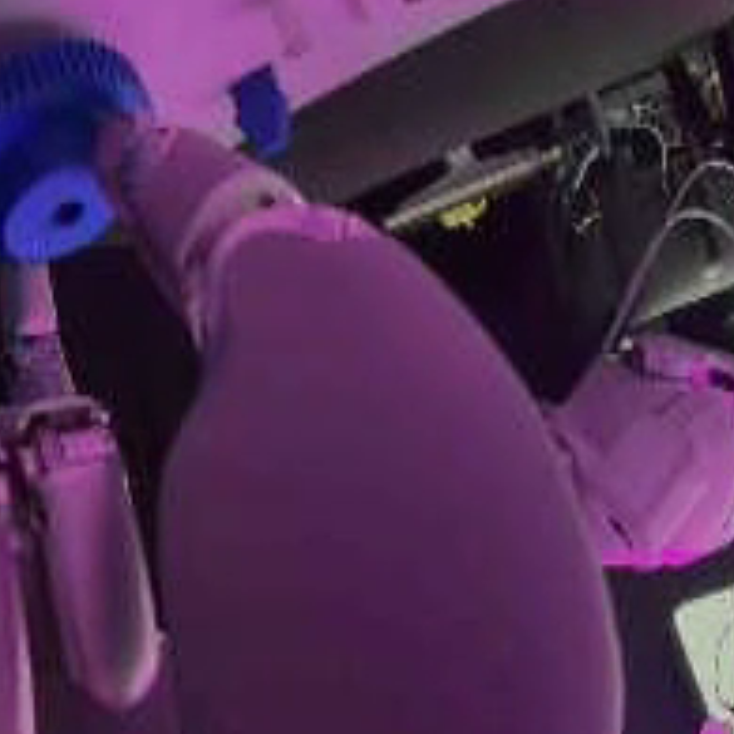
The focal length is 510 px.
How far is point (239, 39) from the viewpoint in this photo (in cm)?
14.9

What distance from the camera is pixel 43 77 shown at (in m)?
0.091

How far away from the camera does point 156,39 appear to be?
0.124 meters

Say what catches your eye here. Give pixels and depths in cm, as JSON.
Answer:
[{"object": "gear", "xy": [31, 152], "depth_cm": 9.4}]

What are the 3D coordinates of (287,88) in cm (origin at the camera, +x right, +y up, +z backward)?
(-3.0, 9.8, -21.0)

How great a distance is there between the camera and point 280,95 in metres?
0.182

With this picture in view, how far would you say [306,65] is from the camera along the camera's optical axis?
19.6 centimetres

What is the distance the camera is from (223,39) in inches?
5.69

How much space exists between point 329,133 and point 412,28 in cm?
12.6

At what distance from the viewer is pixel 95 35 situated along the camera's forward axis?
0.345 ft

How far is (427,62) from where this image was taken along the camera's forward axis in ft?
0.837

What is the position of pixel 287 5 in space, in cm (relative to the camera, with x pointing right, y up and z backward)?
(-1.8, 8.5, -13.6)
